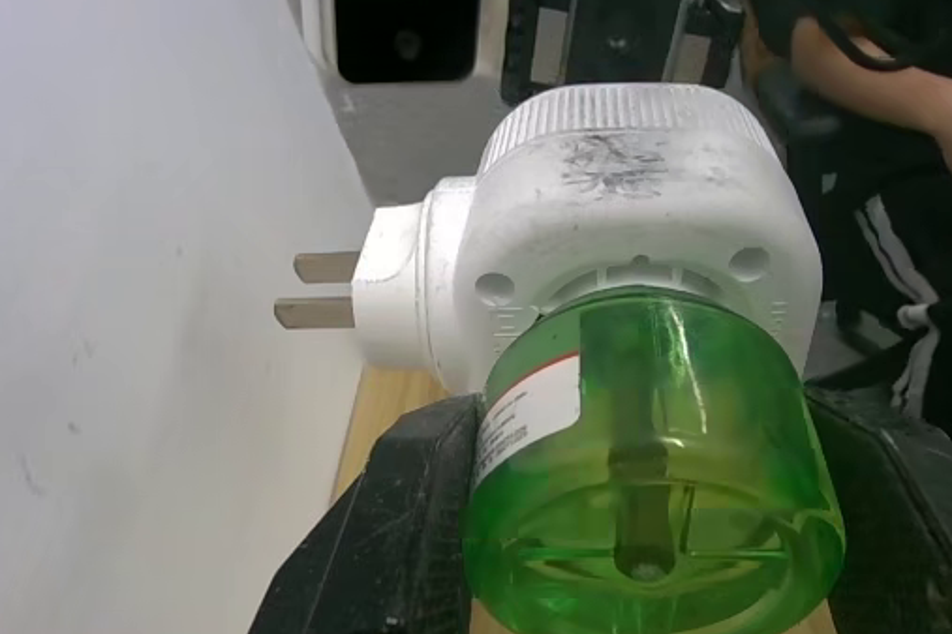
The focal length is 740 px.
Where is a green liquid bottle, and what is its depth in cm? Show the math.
Position in the image: (650, 522)
Edges: (476, 476), (827, 476)
Size in pixels = 827 - 476 = 351 px
Real size ≈ 3.7 cm
Distance from the camera = focal length · real size / size in pixels = 740 · 3.7 / 351 = 7.8 cm
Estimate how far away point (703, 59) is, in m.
0.184
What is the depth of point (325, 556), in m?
0.065
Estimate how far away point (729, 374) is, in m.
0.079
